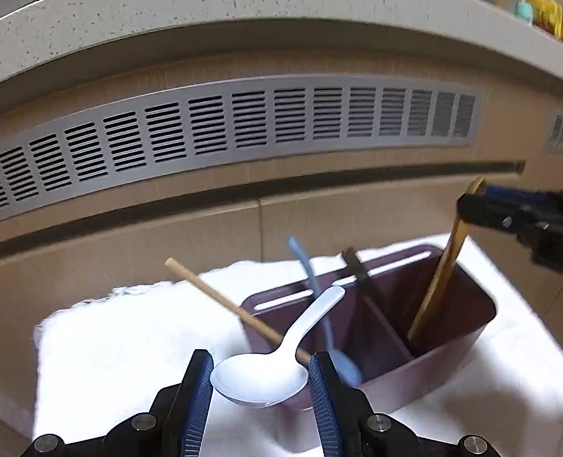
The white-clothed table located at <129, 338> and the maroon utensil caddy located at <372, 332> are 0.245 m apart.
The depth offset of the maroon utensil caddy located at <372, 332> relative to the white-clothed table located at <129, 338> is -0.068 m.
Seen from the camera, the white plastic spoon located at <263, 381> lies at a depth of 0.135 m.
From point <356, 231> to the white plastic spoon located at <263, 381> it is 0.299 m.
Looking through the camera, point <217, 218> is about 0.345 m away.
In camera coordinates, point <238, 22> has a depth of 0.234 m.
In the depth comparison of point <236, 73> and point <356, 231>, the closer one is point <236, 73>.
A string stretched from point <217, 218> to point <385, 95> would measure 0.218 m.
